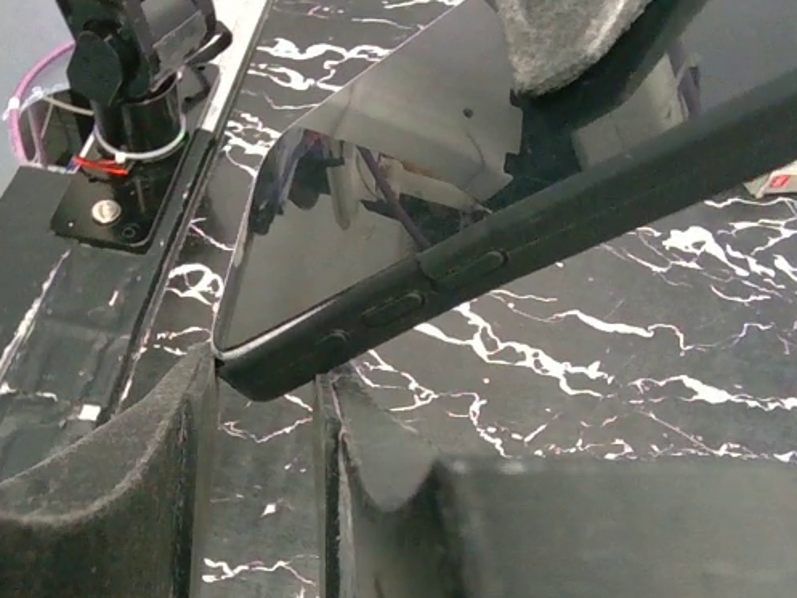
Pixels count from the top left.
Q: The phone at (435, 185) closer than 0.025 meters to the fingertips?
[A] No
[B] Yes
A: [A] No
